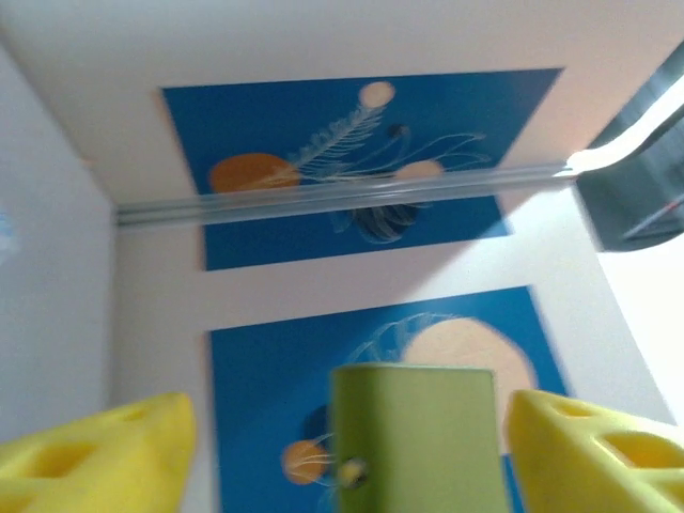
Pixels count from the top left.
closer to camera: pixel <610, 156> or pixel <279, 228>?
pixel <279, 228>
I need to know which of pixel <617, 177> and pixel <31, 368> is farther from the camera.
pixel <617, 177>
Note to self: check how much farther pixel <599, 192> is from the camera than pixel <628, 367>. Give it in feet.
5.9
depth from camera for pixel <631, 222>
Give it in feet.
8.2
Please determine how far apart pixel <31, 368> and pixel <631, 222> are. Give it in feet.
9.7
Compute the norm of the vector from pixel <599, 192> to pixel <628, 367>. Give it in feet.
7.1
